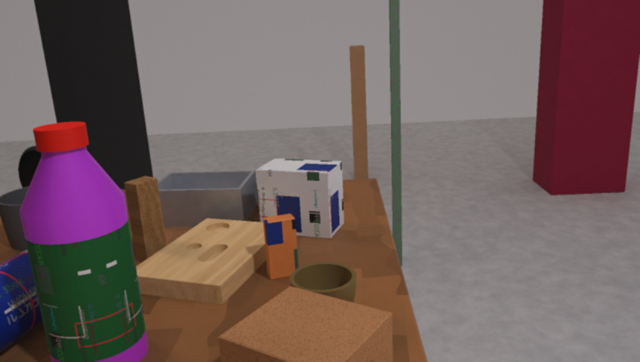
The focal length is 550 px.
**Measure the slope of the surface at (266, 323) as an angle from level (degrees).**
0

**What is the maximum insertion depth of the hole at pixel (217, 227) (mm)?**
5

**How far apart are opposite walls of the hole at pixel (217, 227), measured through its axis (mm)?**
25

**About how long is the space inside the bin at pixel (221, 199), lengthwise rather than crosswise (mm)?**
102

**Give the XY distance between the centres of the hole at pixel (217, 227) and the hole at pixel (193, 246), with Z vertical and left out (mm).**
51

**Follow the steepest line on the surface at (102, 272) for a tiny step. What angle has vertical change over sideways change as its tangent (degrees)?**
90

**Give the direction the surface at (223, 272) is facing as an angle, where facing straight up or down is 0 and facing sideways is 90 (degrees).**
0

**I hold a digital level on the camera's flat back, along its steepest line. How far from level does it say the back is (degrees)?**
74

